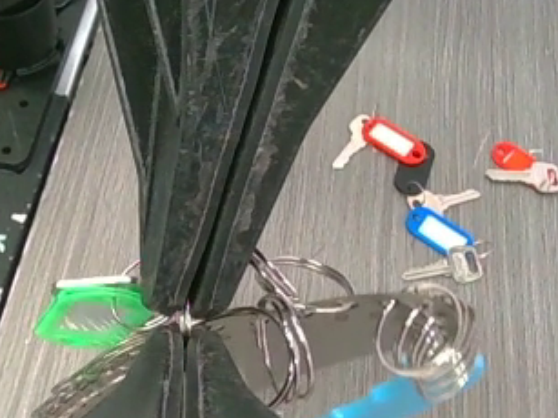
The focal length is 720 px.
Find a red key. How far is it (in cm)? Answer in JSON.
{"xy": [384, 137], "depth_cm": 50.4}
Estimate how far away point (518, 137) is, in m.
0.518
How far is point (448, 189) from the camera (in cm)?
49.4
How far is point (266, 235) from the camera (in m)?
0.469
